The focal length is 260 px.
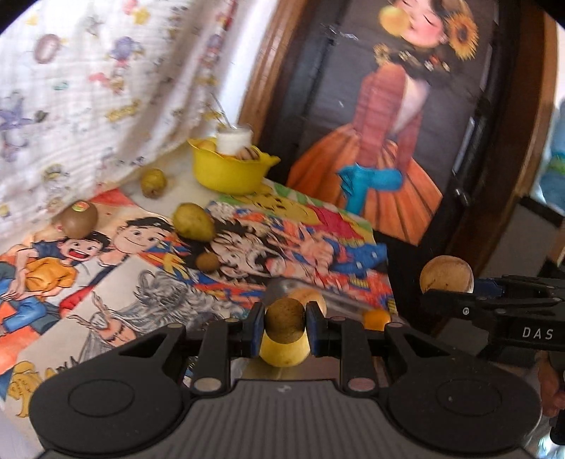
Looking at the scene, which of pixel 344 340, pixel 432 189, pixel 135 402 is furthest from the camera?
pixel 432 189

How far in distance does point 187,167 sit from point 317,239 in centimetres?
38.5

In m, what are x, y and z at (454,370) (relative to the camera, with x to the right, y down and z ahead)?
(0.049, 0.036, 0.058)

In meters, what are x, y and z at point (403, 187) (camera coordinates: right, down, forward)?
(0.453, -0.219, 0.913)

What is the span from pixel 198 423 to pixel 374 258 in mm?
481

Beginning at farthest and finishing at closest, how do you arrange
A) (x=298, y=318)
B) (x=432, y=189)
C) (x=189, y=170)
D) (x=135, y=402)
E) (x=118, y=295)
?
1. (x=432, y=189)
2. (x=189, y=170)
3. (x=118, y=295)
4. (x=298, y=318)
5. (x=135, y=402)

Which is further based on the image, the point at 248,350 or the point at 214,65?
the point at 214,65

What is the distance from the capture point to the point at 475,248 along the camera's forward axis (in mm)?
770

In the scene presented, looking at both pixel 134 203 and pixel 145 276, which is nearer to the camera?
pixel 145 276

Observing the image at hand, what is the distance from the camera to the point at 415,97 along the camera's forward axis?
75.7 cm

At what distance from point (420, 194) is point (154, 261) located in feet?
3.121

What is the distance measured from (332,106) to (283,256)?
25.99 inches

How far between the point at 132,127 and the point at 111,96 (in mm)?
80

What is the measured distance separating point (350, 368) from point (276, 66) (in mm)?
747

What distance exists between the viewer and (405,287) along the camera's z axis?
3.613 feet

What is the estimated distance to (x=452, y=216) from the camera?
3.056ft

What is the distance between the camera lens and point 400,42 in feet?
2.191

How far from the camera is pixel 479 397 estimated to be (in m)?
0.044

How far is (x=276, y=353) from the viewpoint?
0.707ft

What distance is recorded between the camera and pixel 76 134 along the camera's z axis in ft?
0.727

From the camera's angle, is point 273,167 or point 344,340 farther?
point 273,167

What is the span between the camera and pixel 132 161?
38.6cm

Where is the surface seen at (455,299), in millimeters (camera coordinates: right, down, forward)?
(120, 38, 153)
